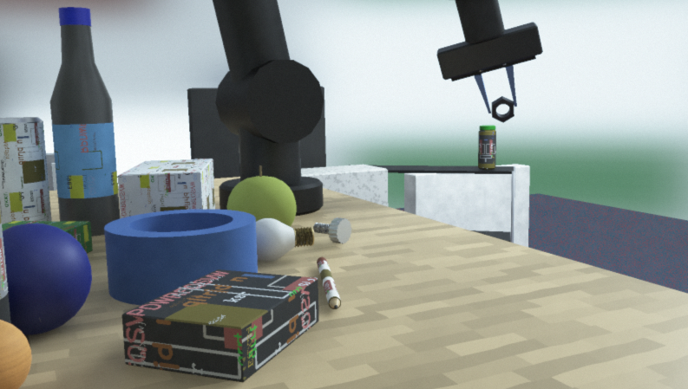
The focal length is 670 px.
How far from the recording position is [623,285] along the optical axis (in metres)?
0.482

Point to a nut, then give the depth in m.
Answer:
(507, 115), 0.993 m

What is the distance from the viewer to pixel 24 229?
394 mm

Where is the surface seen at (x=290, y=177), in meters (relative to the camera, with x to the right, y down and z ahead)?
(-0.064, -0.021, 0.800)

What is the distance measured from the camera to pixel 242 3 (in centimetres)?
74.9

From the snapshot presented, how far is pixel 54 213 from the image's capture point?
835mm

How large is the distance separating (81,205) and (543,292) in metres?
0.464

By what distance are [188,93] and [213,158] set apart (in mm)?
191

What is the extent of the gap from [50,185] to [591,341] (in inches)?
77.99

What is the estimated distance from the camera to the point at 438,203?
2.896 meters

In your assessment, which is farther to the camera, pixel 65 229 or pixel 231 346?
pixel 65 229

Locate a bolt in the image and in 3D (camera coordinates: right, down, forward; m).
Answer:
(335, 230), at (-0.008, 0.033, 0.625)

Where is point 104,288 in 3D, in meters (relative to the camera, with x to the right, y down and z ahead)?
(-0.178, 0.070, 0.501)

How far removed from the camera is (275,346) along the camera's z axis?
363mm

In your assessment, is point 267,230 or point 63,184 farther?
point 63,184

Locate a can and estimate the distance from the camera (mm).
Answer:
(22, 169), 672 mm

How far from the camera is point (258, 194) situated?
628mm

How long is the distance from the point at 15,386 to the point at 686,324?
1.206 ft

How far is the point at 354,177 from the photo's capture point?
1.836 metres

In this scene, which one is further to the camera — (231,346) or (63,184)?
(63,184)

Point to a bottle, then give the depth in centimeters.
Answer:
(83, 129), 67.6 centimeters
